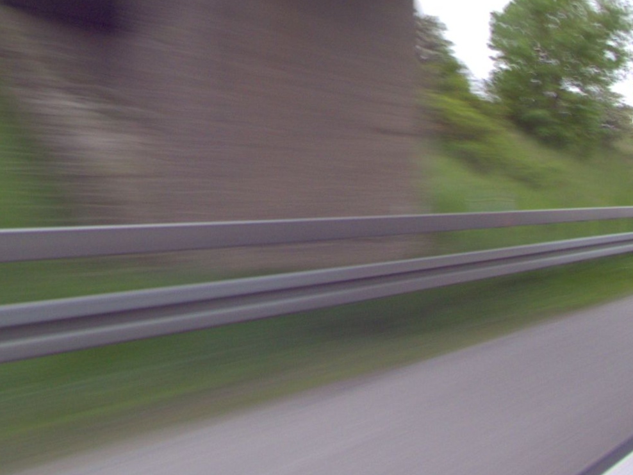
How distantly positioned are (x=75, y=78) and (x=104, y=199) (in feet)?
15.8

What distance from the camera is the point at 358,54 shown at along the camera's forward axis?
10.1m

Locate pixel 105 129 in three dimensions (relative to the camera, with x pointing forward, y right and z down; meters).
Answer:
(11.11, -3.84, -1.87)

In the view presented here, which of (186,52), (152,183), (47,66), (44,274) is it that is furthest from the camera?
(47,66)

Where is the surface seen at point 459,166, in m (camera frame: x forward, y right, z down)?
(18.80, 4.01, -1.96)

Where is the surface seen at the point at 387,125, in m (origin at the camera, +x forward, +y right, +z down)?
(10.74, 1.17, -1.80)

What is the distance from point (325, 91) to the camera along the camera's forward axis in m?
9.58

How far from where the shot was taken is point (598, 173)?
25371mm

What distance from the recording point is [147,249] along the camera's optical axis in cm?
434

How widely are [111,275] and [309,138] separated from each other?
3.83 m

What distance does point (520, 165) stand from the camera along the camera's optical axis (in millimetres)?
20717

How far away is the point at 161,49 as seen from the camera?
8.01 meters

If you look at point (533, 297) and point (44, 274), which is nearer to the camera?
point (44, 274)

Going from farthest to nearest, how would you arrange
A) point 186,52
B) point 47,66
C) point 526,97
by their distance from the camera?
point 526,97 > point 47,66 > point 186,52

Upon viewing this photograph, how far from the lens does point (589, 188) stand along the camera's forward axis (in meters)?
22.9

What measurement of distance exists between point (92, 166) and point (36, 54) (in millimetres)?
4875

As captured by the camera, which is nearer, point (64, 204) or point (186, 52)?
point (186, 52)

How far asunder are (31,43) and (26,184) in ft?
22.9

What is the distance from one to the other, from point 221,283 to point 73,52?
29.5ft

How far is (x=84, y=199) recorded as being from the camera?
898cm

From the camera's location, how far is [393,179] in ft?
36.1

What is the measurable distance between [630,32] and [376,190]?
89.6ft

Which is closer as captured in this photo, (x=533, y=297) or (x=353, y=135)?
(x=533, y=297)
